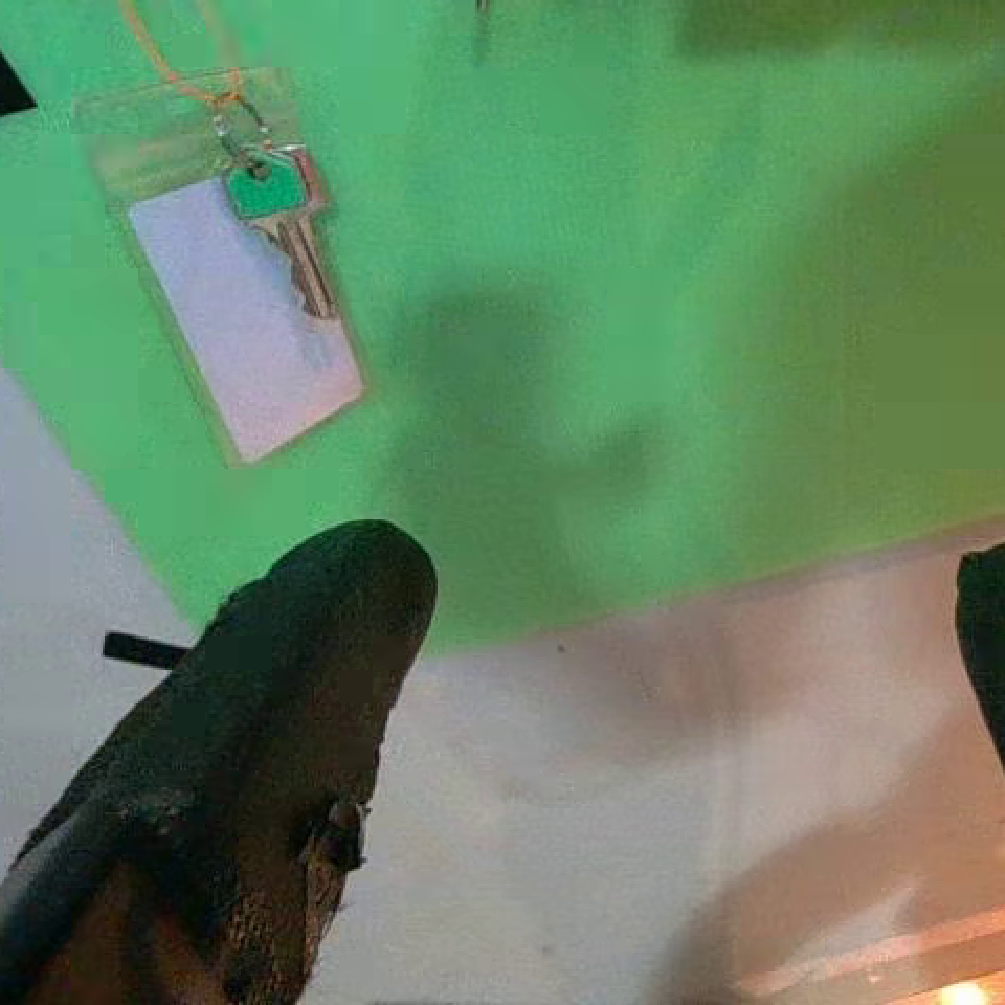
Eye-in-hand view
How far away does the tag at (279, 367) sit from the point where this was shot? A rough figure will do. Say it as you would aloud.
Two hundred fifty-two millimetres.

Is the tag at (279, 367) small enough across to fit a 70 millimetres opening? True or false?
True.

Let me know the length of the tag at (279, 367). A rough figure will do. Say it as you would aloud.
Seventy-five millimetres.

